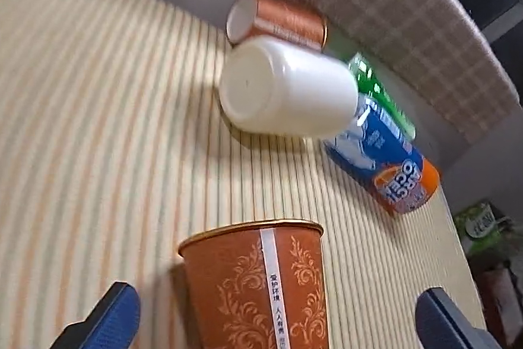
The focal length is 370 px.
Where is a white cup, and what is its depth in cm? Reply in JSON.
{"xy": [277, 87], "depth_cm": 23.3}
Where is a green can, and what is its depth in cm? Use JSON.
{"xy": [363, 71], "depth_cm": 37.0}
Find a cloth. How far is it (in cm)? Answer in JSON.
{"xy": [13, 133], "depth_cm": 15.2}
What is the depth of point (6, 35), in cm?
16.8
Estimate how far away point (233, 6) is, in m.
0.354
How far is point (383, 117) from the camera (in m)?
0.324
